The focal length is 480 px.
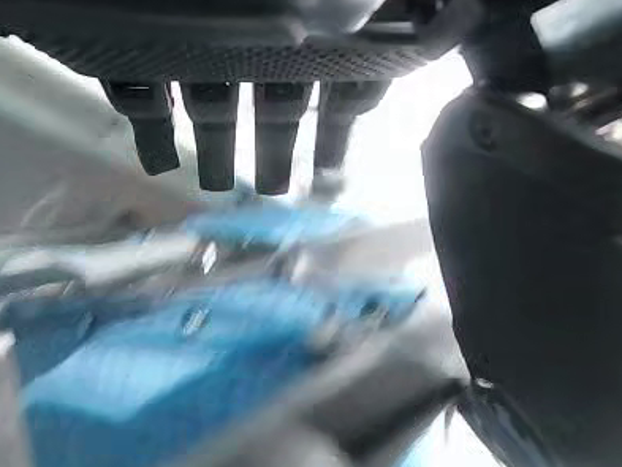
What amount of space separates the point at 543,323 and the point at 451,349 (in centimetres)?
9.0

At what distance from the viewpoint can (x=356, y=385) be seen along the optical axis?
133mm

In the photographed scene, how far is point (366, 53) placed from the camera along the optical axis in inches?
2.90

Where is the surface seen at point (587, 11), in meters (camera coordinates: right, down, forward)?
(0.031, -0.025, 0.057)

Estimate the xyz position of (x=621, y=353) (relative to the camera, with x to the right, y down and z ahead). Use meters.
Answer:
(0.039, 0.015, 0.064)

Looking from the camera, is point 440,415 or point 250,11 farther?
point 440,415

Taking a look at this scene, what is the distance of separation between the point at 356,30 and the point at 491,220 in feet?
0.10

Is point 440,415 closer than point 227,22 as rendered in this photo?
No

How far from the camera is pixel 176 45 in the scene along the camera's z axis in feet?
0.22

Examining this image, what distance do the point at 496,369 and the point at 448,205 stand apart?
3.1cm

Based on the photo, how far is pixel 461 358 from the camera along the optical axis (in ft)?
0.49

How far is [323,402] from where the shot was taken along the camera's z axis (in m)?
0.12

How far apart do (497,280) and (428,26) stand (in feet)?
0.12

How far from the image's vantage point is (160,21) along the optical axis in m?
0.06

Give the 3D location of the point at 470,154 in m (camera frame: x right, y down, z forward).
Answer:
(0.021, -0.011, 0.068)

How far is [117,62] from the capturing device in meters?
0.07

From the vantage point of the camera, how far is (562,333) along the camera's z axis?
0.07 meters

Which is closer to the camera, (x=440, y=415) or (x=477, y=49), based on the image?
(x=477, y=49)

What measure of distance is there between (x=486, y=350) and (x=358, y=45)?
54 mm

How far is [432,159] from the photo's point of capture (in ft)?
0.25

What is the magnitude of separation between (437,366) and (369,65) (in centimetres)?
10.2
